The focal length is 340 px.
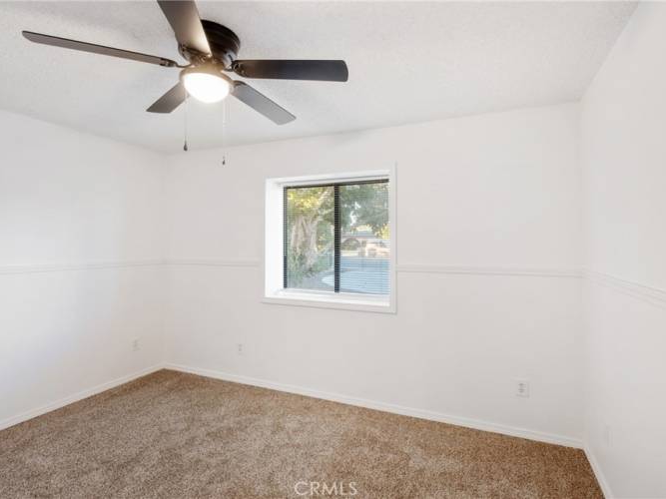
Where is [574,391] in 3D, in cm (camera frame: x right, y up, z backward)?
(160, -94, -227)

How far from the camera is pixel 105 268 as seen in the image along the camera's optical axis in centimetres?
320

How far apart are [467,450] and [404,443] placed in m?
0.40

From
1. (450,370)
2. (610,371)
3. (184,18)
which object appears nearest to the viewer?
(184,18)

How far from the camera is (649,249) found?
133cm

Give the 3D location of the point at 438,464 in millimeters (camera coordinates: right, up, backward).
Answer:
(644, -1307, -2088)

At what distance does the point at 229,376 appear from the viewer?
339 cm

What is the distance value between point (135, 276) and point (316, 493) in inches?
106

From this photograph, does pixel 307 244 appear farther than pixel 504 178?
Yes

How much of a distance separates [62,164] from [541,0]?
3414 millimetres

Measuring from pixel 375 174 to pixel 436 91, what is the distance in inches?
36.8

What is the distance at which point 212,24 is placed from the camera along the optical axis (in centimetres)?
147

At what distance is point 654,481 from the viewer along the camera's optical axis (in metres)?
1.30

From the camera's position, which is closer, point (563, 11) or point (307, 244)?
point (563, 11)

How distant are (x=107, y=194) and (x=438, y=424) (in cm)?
346

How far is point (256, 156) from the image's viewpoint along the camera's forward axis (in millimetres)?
3309

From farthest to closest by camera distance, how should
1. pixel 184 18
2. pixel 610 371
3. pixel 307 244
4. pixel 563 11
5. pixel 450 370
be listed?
pixel 307 244 → pixel 450 370 → pixel 610 371 → pixel 563 11 → pixel 184 18

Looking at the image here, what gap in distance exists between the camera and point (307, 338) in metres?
3.08

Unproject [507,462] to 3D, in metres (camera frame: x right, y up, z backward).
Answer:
(1.07, -1.31, -2.10)

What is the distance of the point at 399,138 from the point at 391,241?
2.70ft

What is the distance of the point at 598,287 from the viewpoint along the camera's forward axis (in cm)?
195

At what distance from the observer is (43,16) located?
57.8 inches
